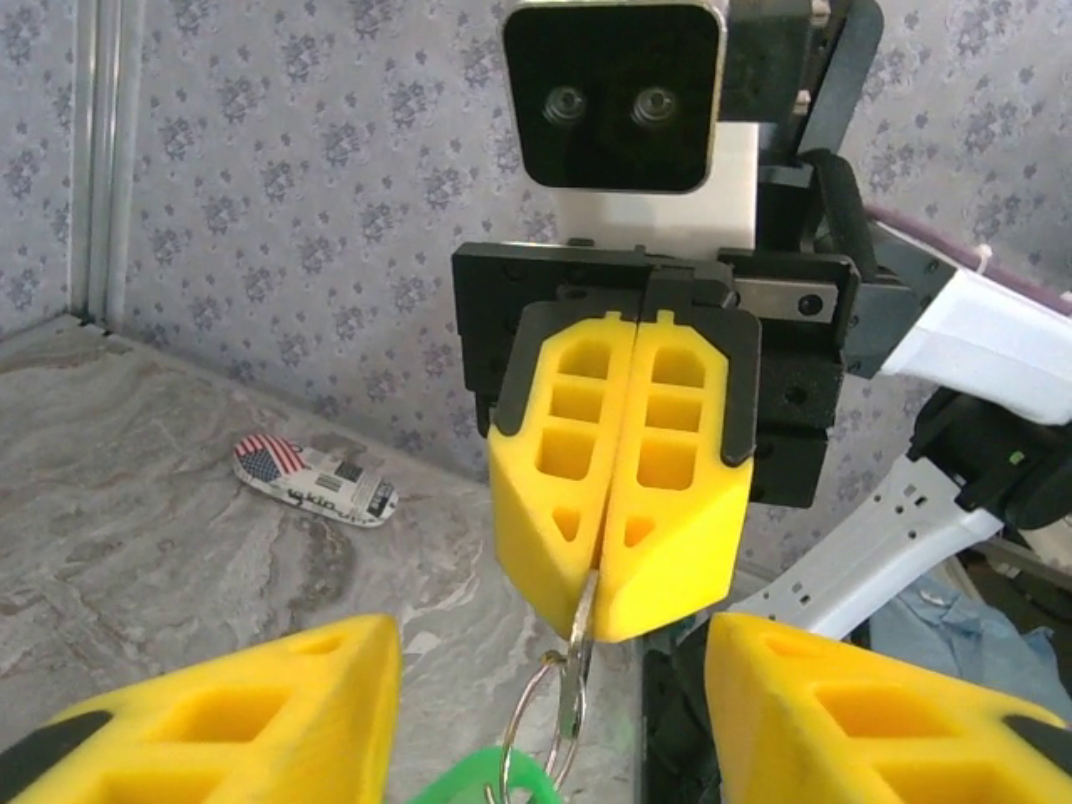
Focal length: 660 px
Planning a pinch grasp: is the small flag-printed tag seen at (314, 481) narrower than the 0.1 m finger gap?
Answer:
yep
